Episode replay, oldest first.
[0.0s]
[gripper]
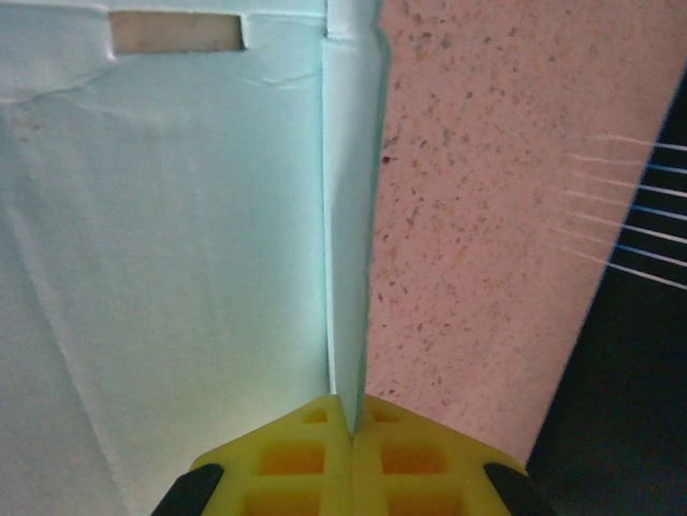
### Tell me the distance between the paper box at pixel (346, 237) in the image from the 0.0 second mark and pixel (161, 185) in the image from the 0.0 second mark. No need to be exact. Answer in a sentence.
The direct distance between the paper box at pixel (346, 237) in the image from the 0.0 second mark and pixel (161, 185) in the image from the 0.0 second mark works out to 0.05 m.

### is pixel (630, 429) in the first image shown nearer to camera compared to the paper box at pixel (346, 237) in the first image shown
No

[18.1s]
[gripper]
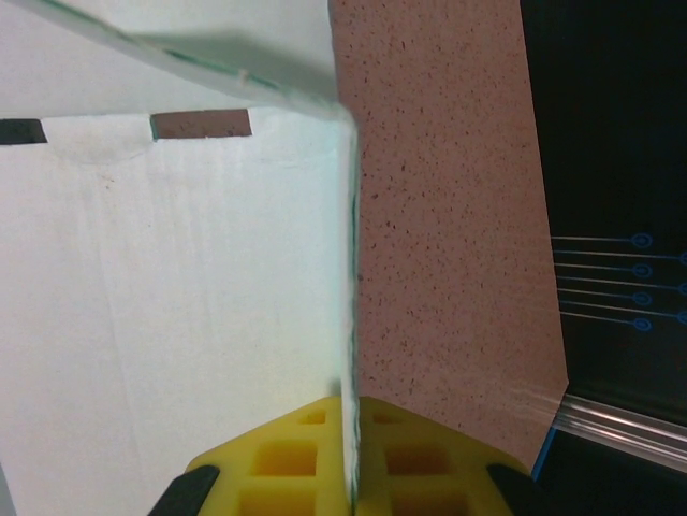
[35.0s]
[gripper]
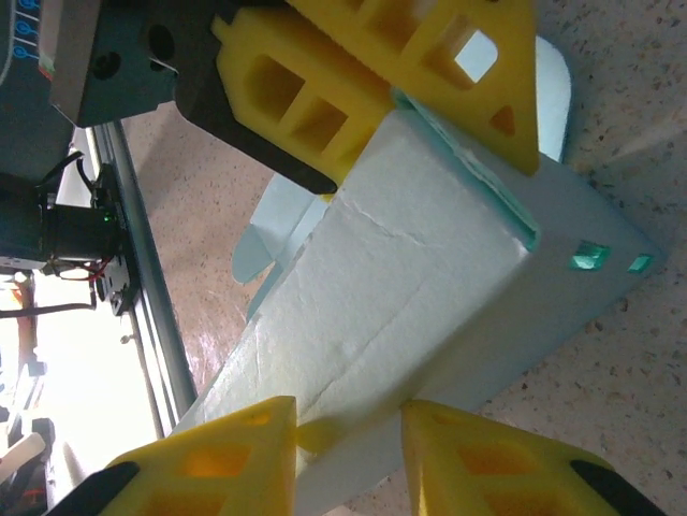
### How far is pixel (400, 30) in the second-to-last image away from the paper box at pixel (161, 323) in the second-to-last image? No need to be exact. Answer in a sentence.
Measured in 3D, the distance from pixel (400, 30) in the second-to-last image to the paper box at pixel (161, 323) in the second-to-last image is 0.21 m.

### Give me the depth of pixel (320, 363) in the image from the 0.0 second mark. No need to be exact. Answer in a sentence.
The z-distance from the camera to pixel (320, 363) in the image from the 0.0 second mark is 0.11 m.

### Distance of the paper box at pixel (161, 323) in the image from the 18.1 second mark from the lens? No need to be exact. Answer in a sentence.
Judging by eye, the paper box at pixel (161, 323) in the image from the 18.1 second mark is 0.13 m from the camera.

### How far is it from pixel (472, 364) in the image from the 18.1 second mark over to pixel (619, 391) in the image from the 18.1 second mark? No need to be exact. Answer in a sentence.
Pixel (619, 391) in the image from the 18.1 second mark lies at a distance from pixel (472, 364) in the image from the 18.1 second mark of about 0.32 m.

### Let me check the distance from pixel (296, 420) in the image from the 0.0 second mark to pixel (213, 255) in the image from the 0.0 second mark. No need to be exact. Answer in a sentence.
Measured point to point, pixel (296, 420) in the image from the 0.0 second mark and pixel (213, 255) in the image from the 0.0 second mark are 0.03 m apart.

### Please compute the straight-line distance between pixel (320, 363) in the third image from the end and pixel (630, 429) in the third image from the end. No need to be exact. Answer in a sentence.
Pixel (320, 363) in the third image from the end and pixel (630, 429) in the third image from the end are 0.39 m apart.

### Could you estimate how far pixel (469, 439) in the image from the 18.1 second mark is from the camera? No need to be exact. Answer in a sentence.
The z-distance from the camera to pixel (469, 439) in the image from the 18.1 second mark is 0.07 m.

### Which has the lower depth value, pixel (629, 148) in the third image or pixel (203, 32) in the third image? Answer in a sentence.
For pixel (629, 148) in the third image versus pixel (203, 32) in the third image, closer to the camera is pixel (203, 32) in the third image.

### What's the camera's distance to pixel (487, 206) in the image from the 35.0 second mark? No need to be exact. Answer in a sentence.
In camera coordinates, pixel (487, 206) in the image from the 35.0 second mark has a depth of 0.07 m.

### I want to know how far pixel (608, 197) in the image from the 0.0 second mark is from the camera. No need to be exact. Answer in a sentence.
The depth of pixel (608, 197) in the image from the 0.0 second mark is 0.28 m.

